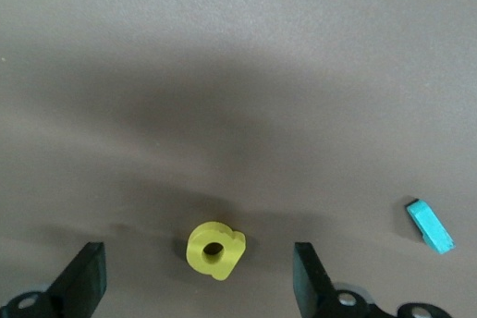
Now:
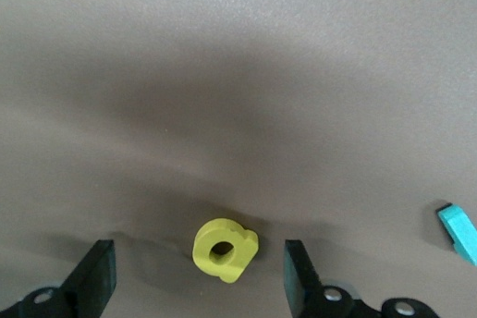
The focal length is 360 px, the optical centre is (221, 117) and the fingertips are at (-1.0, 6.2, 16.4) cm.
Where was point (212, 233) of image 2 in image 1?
[203, 235]
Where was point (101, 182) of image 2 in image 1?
[100, 181]
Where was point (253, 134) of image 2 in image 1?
[240, 139]
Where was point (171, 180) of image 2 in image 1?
[165, 182]
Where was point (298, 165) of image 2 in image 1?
[280, 167]
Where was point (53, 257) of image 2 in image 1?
[54, 248]
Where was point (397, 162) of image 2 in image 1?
[367, 163]
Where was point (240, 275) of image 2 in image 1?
[230, 273]
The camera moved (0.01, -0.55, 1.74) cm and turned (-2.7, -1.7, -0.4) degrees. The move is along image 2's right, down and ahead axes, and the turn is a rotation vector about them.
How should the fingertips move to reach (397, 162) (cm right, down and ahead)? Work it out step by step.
Same point in image 1: (367, 163)
Lens distortion: small
Corrected for the turn = (367, 163) rotated by (2.7, 1.7, 0.4) degrees = (379, 147)
Parallax in x = 379 - 397 = -18 px
Pixels from centre = 379 - 221 = 158 px
Depth = (focal length * move right - pixels from centre * move ahead) / parallax = (360 * 0.01 - 158 * 1.74) / (-18) = (3.6 - 274.92) / (-18) = -271.32 / (-18) = 15.1 cm
Right of the camera = (x - centre x) * depth / focal length = (397 - 221) * 15.1 / 360 = 7.4 cm
Down from the camera = (y - centre y) * depth / focal length = (162 - 117) * 15.1 / 360 = 1.9 cm
Offset = (right, down, depth) - fingertips = (7.4, 1.9, 15.1) - (-1.0, 6.2, 16.4) = (8.4, -4.3, -1.3) cm
Between the fingers? no
